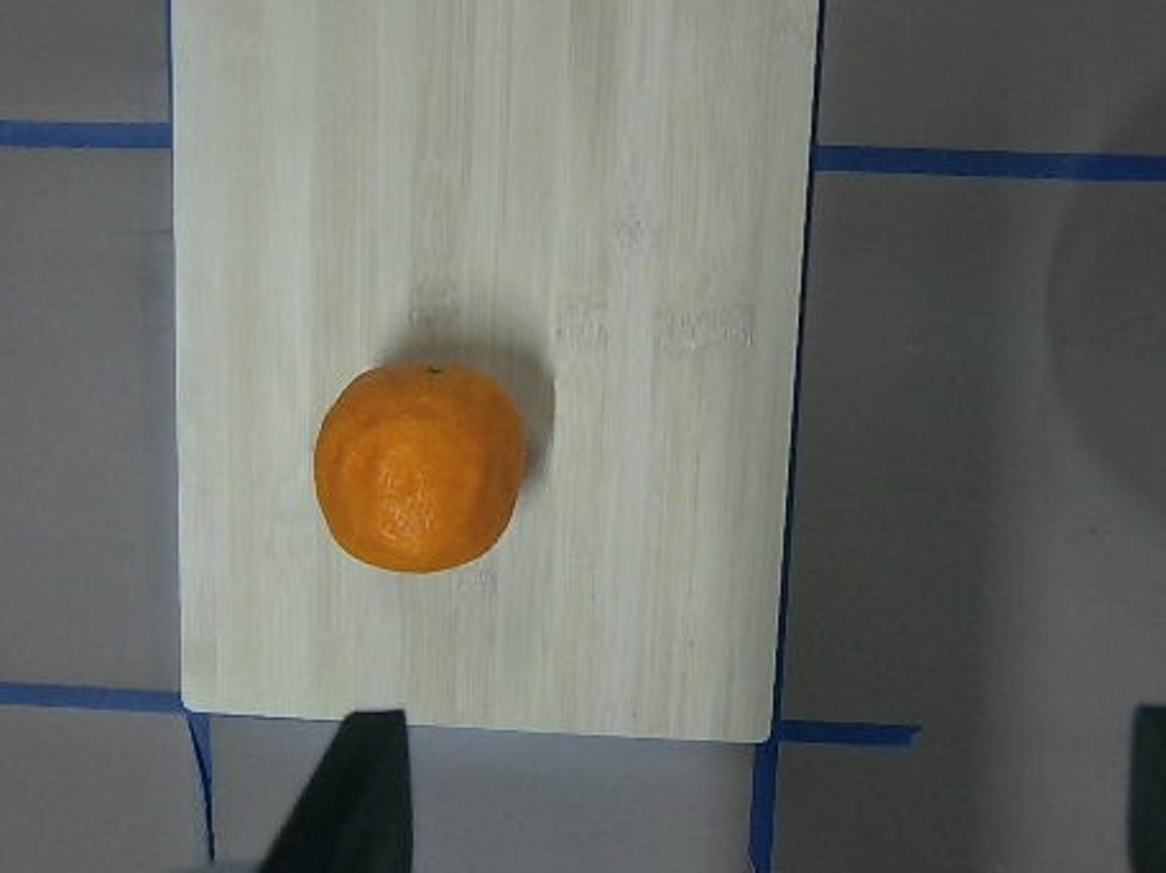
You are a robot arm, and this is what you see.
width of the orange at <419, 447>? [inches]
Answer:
roughly 2.9 in
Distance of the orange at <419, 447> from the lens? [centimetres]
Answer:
Depth: 40.2 cm.
